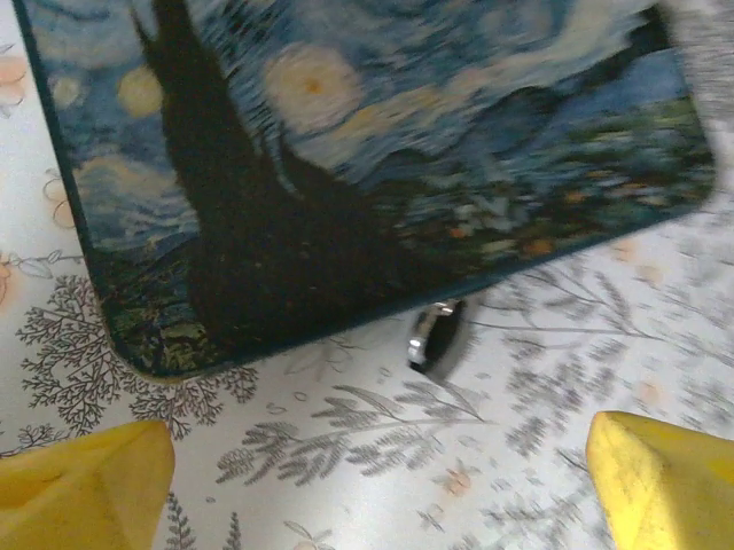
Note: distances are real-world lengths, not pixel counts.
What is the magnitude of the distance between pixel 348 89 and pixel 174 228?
5.5 centimetres

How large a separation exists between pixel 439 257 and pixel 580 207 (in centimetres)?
4.3

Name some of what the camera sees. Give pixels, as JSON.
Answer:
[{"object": "padlock", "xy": [437, 334]}]

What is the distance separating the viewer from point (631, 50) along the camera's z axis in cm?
13.1

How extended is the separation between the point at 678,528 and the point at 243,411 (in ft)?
0.47

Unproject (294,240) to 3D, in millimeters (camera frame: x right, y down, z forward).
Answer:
(-18, -8, 106)

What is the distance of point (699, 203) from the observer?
0.421 ft

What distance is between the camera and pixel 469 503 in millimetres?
180

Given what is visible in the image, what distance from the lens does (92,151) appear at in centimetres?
10.1

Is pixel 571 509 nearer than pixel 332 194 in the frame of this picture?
No

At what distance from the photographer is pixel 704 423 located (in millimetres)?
203

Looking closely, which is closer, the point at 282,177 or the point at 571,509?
the point at 282,177

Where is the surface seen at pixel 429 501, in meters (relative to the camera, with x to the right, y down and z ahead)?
(0.023, 0.090, 0.178)

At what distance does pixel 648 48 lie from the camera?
0.13 meters

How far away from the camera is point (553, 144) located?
0.12m

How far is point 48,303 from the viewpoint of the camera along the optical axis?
163 mm

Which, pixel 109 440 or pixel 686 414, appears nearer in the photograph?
pixel 109 440

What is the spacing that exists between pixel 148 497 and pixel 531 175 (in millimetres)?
115
